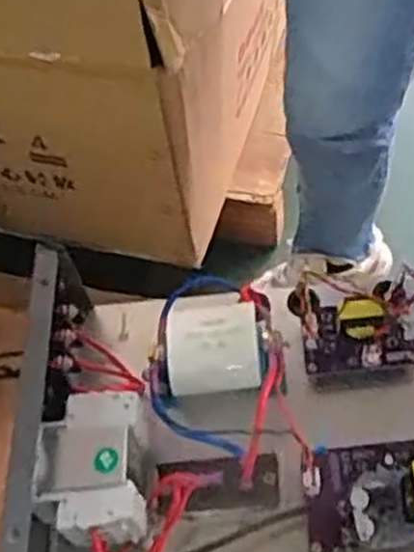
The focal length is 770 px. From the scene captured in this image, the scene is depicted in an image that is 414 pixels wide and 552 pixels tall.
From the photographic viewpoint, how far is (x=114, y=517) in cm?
48.6

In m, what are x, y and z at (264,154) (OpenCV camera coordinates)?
(0.077, -0.163, 1.014)

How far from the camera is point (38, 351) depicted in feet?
1.683

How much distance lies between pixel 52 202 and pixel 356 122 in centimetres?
39.6

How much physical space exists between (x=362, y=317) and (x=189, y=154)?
1.030 ft

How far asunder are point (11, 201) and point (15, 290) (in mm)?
104

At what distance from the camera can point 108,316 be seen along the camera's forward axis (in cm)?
63.7

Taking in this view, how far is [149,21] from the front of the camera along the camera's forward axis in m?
0.637

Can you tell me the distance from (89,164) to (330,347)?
36.6cm

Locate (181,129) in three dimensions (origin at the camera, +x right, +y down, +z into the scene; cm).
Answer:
(-2.5, -14.6, 75.8)

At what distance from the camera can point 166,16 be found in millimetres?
637

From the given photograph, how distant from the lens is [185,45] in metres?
0.686

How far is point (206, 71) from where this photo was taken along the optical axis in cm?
75.5

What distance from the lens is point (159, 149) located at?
2.571 ft

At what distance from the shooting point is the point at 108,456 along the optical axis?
499mm

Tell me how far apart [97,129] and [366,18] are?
318 millimetres

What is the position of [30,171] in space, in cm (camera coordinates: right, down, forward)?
(-18.8, -11.7, 85.8)

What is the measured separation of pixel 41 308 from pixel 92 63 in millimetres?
301
